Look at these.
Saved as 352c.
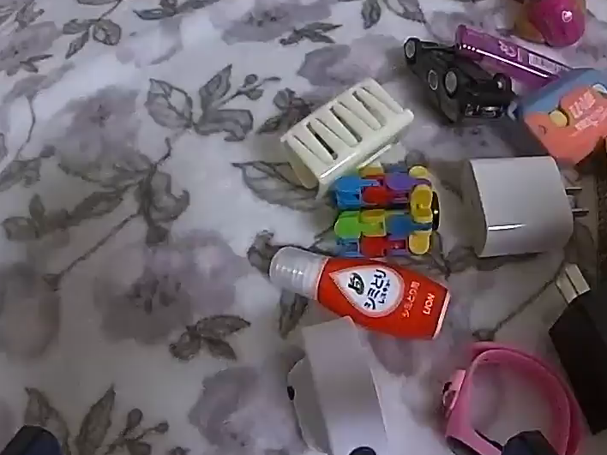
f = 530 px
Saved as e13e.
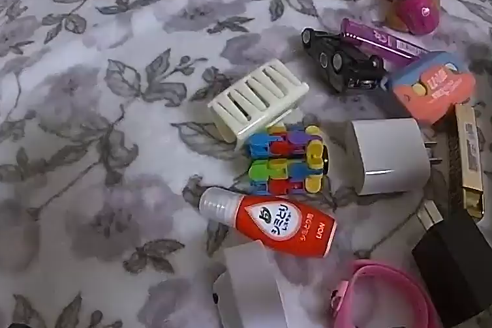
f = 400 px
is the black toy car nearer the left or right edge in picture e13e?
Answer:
Right.
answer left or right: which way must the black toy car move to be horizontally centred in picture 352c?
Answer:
Left.
